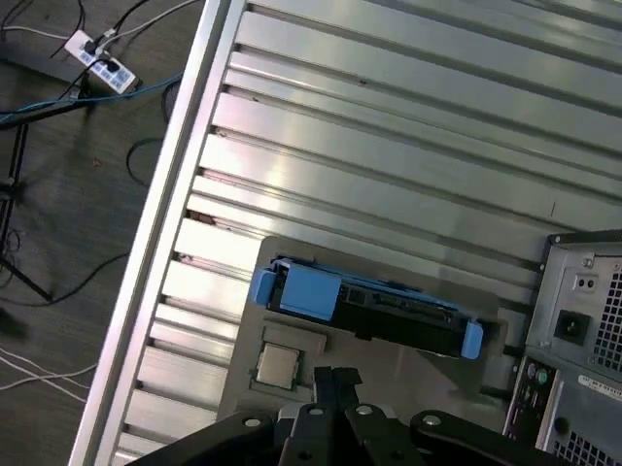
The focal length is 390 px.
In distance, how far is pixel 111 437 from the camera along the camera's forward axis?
0.34 meters

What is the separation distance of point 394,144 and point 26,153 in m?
1.27

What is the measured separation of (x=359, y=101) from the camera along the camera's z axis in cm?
35.6

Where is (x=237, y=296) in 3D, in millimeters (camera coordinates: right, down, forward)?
(-64, 53, 347)

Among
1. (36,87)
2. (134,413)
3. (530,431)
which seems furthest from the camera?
(36,87)

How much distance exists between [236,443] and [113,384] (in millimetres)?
303

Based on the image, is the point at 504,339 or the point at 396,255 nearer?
the point at 504,339

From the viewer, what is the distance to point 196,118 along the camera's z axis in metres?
0.35

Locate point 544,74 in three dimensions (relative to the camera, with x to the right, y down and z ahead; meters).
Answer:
(0.220, -0.152, 0.356)

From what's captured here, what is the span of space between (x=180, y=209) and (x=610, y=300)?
35.3 cm

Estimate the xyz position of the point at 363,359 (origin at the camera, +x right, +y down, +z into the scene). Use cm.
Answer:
(4.8, 10.7, 33.6)

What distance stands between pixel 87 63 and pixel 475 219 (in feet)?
4.18

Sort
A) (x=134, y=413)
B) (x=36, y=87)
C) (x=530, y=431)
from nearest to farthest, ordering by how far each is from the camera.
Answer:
(x=530, y=431), (x=134, y=413), (x=36, y=87)

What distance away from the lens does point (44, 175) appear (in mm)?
1182

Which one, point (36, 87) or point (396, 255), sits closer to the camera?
point (396, 255)

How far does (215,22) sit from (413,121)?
0.20 meters

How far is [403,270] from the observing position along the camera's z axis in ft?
1.13

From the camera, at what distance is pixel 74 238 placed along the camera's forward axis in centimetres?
118.2

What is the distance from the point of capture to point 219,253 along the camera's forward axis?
0.35m

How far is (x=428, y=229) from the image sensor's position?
0.35 meters

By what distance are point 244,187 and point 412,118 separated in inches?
6.59

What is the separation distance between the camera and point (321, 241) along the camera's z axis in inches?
13.76

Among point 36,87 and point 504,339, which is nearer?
point 504,339
